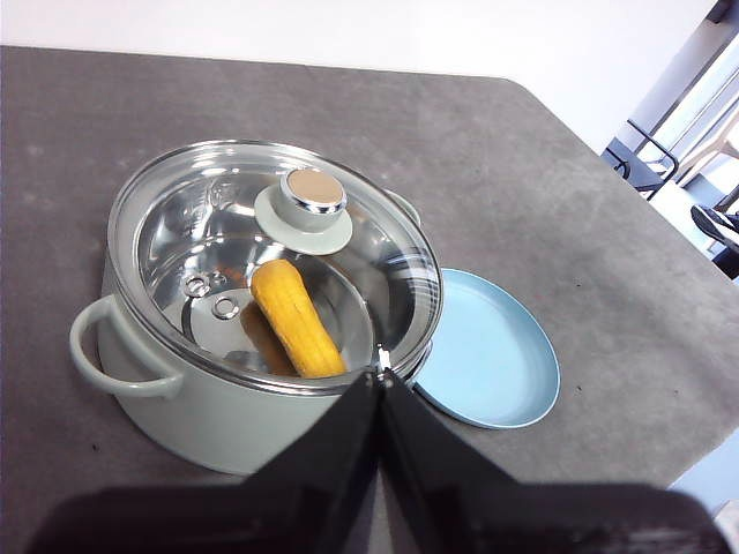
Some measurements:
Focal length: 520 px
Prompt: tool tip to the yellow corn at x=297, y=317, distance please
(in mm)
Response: About 283 mm

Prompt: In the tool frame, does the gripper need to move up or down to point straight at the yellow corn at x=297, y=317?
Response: Down

